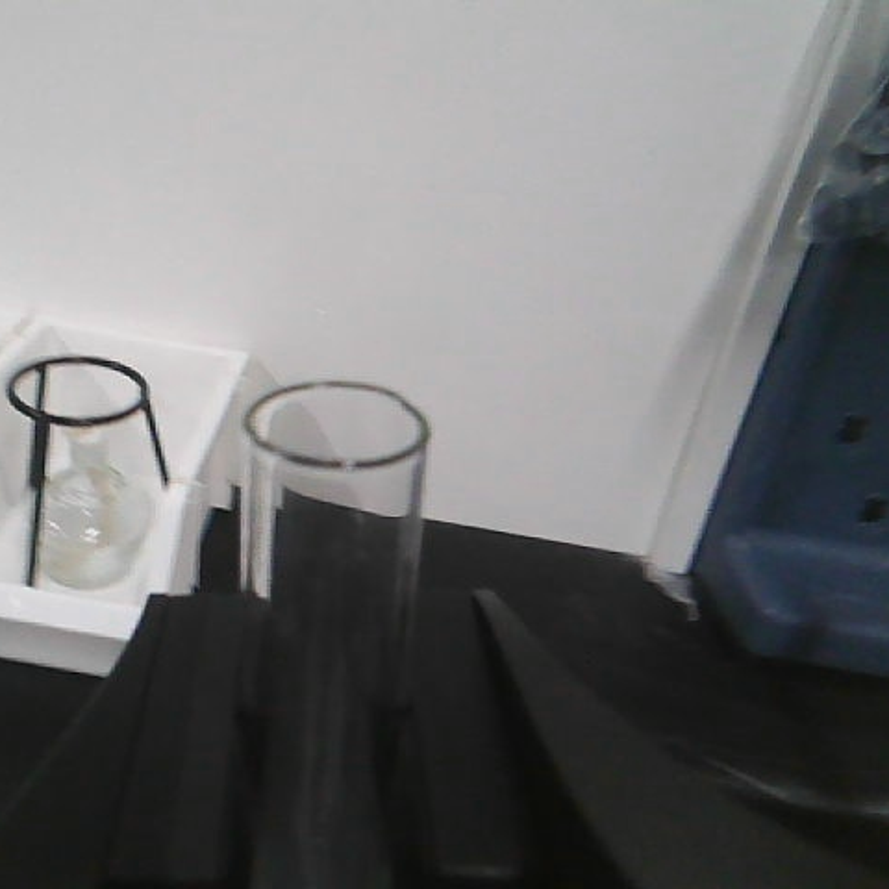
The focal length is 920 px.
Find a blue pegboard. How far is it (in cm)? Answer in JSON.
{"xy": [804, 550], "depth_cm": 61.8}
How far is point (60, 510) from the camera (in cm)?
54.4
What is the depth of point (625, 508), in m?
0.666
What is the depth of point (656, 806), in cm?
7.2
